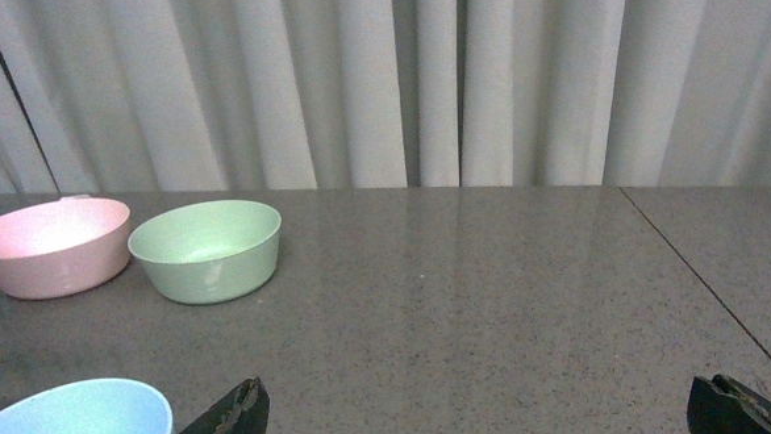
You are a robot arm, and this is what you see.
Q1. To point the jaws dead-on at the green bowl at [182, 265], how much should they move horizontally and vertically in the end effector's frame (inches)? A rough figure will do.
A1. left: 7; down: 4

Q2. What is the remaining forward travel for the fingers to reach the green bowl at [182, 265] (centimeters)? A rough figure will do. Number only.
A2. 25

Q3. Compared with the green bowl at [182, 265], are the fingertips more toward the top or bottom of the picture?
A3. bottom

